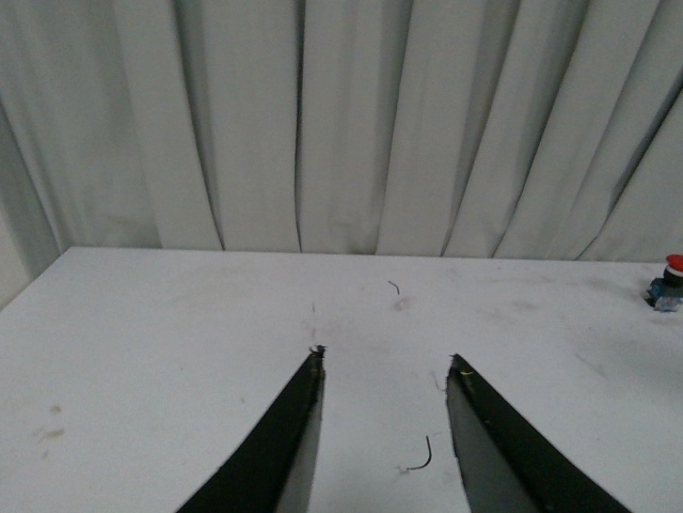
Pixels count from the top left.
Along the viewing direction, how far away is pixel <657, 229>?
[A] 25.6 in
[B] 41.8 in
[A] 25.6 in
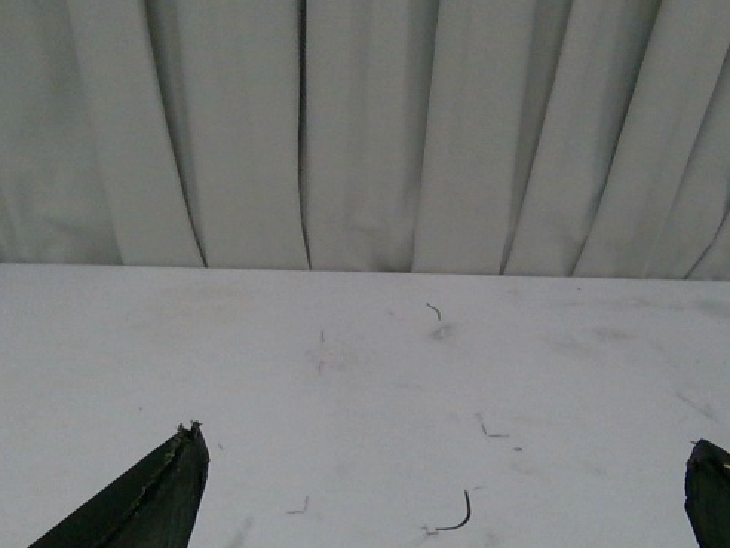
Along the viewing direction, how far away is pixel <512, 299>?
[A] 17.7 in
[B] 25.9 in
[B] 25.9 in
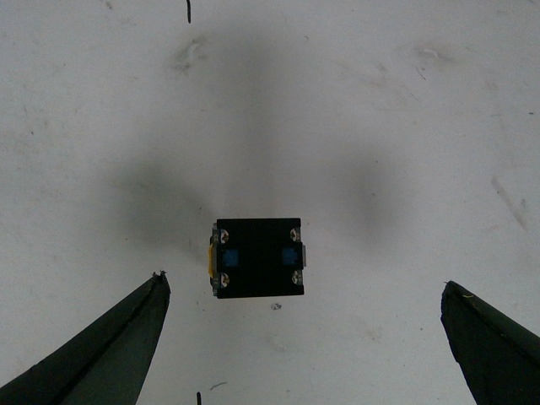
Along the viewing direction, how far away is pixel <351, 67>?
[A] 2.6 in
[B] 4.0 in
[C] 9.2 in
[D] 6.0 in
[C] 9.2 in
